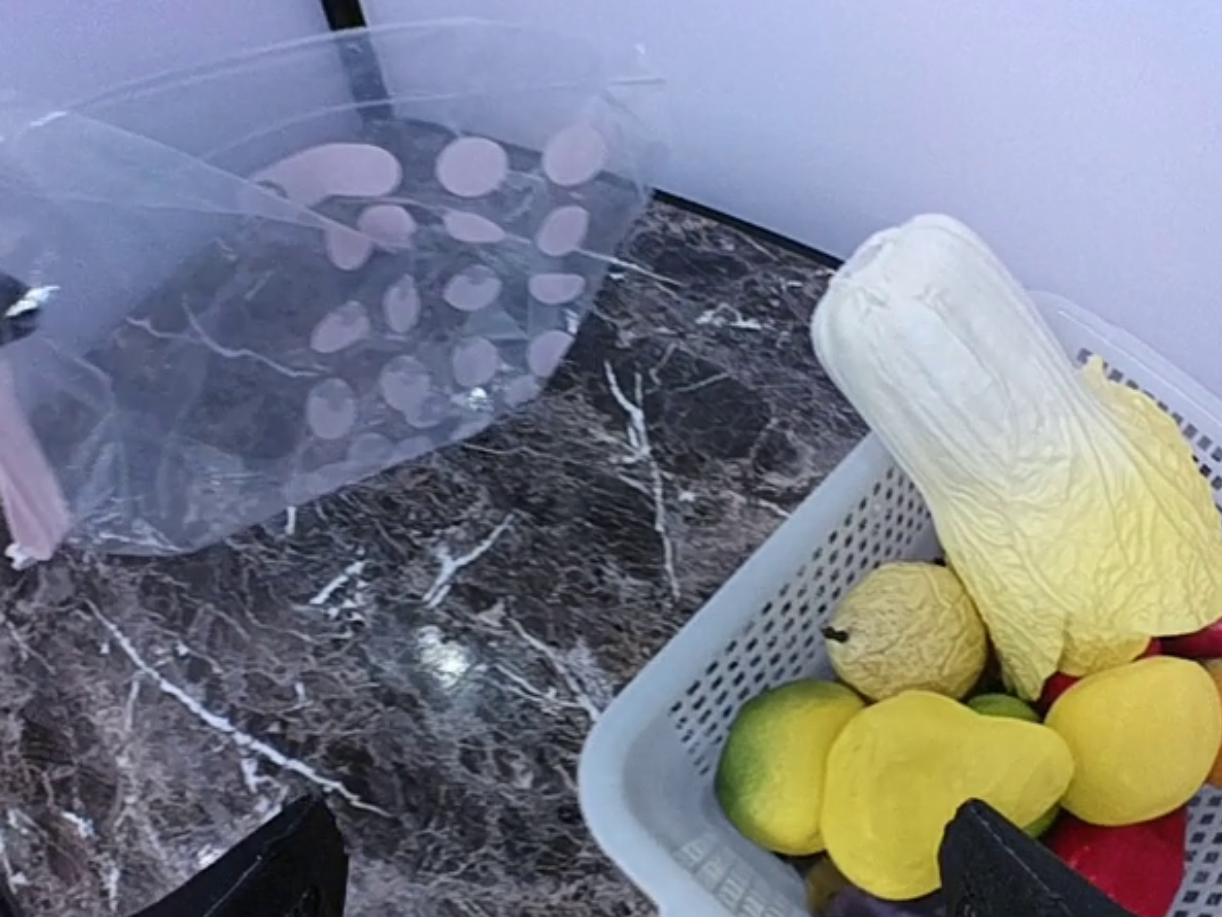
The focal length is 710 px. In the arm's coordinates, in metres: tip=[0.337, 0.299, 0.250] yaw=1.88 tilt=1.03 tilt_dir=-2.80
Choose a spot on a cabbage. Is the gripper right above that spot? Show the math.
Cabbage: at (1068, 499)
Where the gripper would land: (665, 881)
Offset right in the image ≈ 0.147 m
Offset up in the image ≈ 0.113 m
Image right, in the arm's axes = (cos(yaw), sin(yaw)) = (cos(1.88), sin(1.88)) = (-0.304, 0.953)
Image up, in the arm's axes = (-sin(yaw), cos(yaw)) = (-0.953, -0.304)
Move = offset right * image right + offset up * image up = 0.147 * (-0.304, 0.953) + 0.113 * (-0.953, -0.304) = (-0.152, 0.106) m
Target = tip + move = (0.337, 0.299) + (-0.152, 0.106) = (0.185, 0.405) m
Length of the move = sqrt((-0.152)^2 + 0.106^2) = 0.185 m
Lined up (within 0.02 m)? 0.185 >= 0.02, so no
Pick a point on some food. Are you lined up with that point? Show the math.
Food: at (903, 633)
Where the gripper would land: (665, 881)
Offset right in the image ≈ 0.095 m
Offset up in the image ≈ 0.090 m
Image right, in the arm's axes = (cos(yaw), sin(yaw)) = (cos(1.88), sin(1.88)) = (-0.304, 0.953)
Image up, in the arm's axes = (-sin(yaw), cos(yaw)) = (-0.953, -0.304)
Move = offset right * image right + offset up * image up = 0.095 * (-0.304, 0.953) + 0.090 * (-0.953, -0.304) = (-0.115, 0.063) m
Target = tip + move = (0.337, 0.299) + (-0.115, 0.063) = (0.222, 0.362) m
Length of the move = sqrt((-0.115)^2 + 0.063^2) = 0.131 m
Lined up (within 0.02 m)? 0.131 >= 0.02, so no
